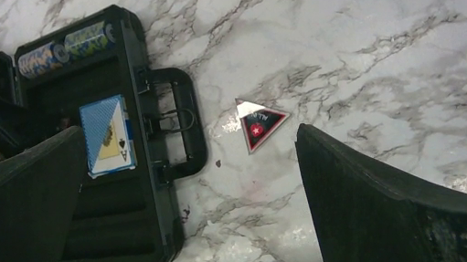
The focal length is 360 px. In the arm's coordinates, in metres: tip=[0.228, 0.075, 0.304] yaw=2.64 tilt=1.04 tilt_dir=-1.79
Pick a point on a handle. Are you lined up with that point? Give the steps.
Handle: at (182, 85)
Spot straight below the gripper: (310, 128)
Gap right in the image ≈ -0.152 m
Gap up in the image ≈ 0.057 m
Image right, in the arm's axes = (cos(yaw), sin(yaw)) = (cos(2.64), sin(2.64)) = (-0.877, 0.481)
Image up, in the arm's axes = (-sin(yaw), cos(yaw)) = (-0.481, -0.877)
Move = gap right × image right + gap up × image up = -0.152 × (-0.877, 0.481) + 0.057 × (-0.481, -0.877) = (0.106, -0.123) m
Goal = tip + move = (0.228, 0.075) + (0.106, -0.123) = (0.334, -0.048) m
Length of the move = √(0.106² + (-0.123)²) = 0.162 m
Lined up (within 0.02 m)? 0.162 ≥ 0.02, so no
